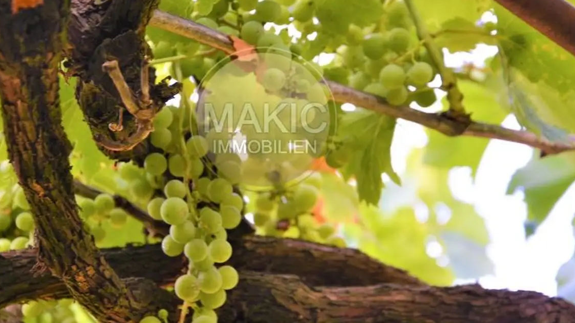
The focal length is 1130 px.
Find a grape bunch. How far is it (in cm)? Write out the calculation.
Position in the image: (295, 213)
Opposite edges: (254, 202), (345, 243)
Size in pixels = sqrt((345 - 254)^2 + (243 - 202)^2) = 100 px
True size ≈ 6.5 cm
Depth = focal length * true size / size in pixels = 1130 * 6.5 / 100 = 73.5 cm
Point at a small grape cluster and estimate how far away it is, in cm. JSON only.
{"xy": [190, 231], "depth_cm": 60.8}
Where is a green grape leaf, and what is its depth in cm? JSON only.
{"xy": [548, 59], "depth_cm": 72.1}
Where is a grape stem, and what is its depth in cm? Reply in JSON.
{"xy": [437, 59], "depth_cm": 69.6}
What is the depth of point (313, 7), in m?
0.688
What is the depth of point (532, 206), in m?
0.884
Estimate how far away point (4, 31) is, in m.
0.457
